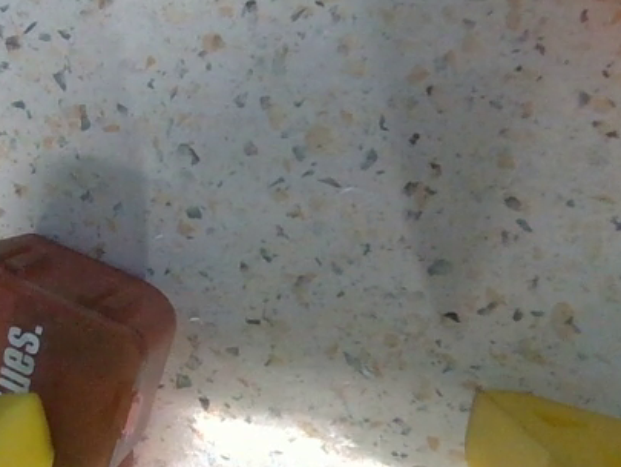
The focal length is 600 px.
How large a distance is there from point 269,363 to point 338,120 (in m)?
0.044

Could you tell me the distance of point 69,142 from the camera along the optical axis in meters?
0.108

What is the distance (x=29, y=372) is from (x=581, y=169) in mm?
89

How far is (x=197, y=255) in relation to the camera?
0.351 ft

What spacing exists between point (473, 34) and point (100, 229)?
0.238 feet

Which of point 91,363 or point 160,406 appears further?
point 160,406

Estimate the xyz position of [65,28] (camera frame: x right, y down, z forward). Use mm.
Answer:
(-45, -38, 105)

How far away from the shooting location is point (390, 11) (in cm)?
9.4

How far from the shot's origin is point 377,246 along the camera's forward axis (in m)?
0.100

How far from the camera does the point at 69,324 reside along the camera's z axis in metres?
0.088

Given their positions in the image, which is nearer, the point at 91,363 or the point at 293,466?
the point at 91,363

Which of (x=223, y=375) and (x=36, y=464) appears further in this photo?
(x=223, y=375)

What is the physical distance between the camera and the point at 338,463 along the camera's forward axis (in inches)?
4.26

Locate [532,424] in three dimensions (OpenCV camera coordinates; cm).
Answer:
(2.8, 2.4, 8.2)

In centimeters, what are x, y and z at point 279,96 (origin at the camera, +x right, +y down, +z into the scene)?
(-0.5, -2.3, 9.9)

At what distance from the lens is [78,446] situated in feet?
0.301

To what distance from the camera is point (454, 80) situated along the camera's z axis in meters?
0.094

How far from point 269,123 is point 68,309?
0.144ft

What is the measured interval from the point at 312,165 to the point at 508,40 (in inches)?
1.39

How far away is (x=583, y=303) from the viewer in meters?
0.096

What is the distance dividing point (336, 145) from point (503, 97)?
0.026 meters
